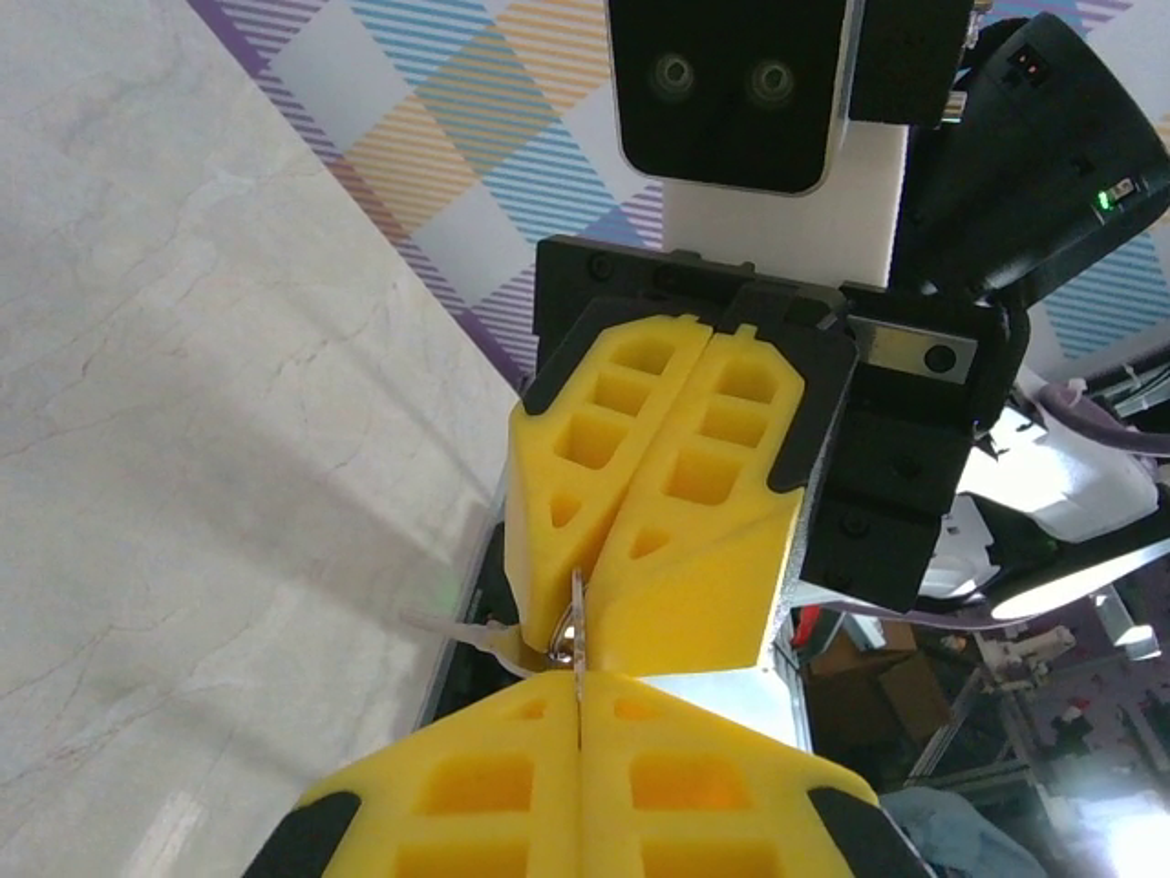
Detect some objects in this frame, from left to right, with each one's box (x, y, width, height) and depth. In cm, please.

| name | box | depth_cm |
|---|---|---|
| checkered tablecloth | [188, 0, 982, 380] | 61.0 |
| cardboard box | [806, 622, 145, 126] | 300.1 |

